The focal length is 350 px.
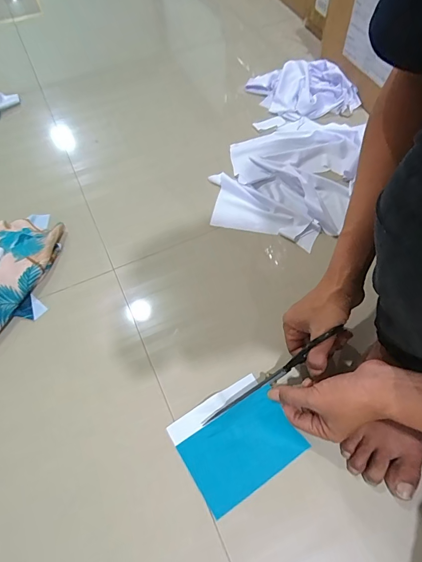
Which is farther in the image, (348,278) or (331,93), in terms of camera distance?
(331,93)

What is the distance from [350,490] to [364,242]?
301 millimetres

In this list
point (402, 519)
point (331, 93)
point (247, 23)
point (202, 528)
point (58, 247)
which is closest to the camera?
point (402, 519)

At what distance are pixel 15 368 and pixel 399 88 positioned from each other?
617mm

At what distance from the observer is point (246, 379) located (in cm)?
48.9

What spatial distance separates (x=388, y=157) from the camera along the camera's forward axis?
400 millimetres

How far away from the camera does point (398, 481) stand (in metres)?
0.39

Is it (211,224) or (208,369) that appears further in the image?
(211,224)

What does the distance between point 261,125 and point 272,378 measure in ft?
1.86

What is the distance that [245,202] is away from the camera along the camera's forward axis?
66.8 cm

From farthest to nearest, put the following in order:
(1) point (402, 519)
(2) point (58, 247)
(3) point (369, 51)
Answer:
1. (3) point (369, 51)
2. (2) point (58, 247)
3. (1) point (402, 519)

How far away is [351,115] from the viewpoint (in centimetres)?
77.4

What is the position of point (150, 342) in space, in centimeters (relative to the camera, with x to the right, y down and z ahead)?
(-10.6, 10.9, 62.2)

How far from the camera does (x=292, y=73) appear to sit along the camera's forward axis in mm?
802

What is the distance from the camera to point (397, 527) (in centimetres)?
38.7

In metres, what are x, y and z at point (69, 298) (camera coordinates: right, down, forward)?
(-0.233, 0.029, 0.591)

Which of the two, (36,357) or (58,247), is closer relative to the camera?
(36,357)

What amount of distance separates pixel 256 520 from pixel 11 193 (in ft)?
2.92

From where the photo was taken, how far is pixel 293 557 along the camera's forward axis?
0.39 meters

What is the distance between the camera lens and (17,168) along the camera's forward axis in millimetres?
889

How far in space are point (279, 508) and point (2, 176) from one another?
90.9cm

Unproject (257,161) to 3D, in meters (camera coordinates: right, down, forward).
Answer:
(0.096, -0.242, 0.719)

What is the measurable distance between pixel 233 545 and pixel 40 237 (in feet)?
1.83
